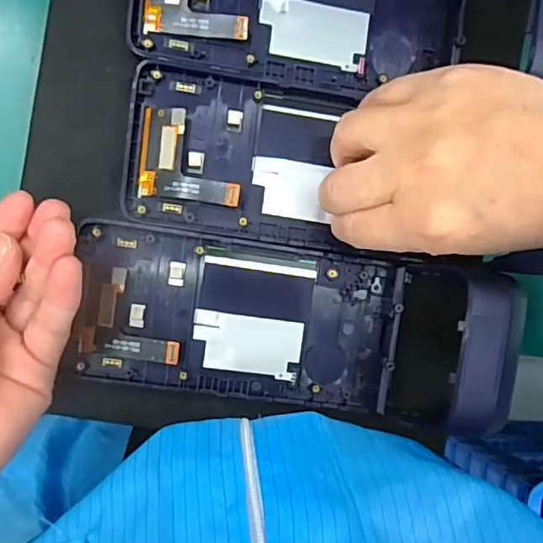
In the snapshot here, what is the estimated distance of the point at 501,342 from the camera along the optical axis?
24.4 centimetres

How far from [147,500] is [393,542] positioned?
9.8 cm

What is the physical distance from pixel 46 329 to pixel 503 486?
753 millimetres

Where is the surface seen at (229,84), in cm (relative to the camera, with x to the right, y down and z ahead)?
(-2.0, -9.3, 28.5)

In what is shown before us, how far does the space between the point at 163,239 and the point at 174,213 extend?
14 mm

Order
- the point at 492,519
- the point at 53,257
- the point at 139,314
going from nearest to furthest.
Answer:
1. the point at 492,519
2. the point at 53,257
3. the point at 139,314

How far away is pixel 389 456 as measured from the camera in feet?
0.721

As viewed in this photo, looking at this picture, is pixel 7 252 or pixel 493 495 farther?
pixel 7 252

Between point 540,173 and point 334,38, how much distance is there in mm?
142

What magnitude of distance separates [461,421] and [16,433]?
0.653ft

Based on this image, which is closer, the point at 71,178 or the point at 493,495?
the point at 493,495

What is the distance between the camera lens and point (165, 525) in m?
0.200

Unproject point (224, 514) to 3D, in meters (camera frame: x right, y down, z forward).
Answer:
(-0.018, 0.093, 0.198)

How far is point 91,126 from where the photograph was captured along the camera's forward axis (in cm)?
29.0

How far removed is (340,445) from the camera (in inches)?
8.93

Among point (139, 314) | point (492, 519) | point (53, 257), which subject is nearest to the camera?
point (492, 519)

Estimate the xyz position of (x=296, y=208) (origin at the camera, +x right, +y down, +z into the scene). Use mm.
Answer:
(13, -32, 283)

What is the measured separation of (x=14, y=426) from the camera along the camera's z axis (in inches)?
9.09

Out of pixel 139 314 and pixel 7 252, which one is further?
pixel 139 314

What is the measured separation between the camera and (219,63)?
0.285 metres

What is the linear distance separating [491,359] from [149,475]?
0.162 metres

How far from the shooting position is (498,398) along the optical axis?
244 mm

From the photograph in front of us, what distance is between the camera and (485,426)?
0.796ft
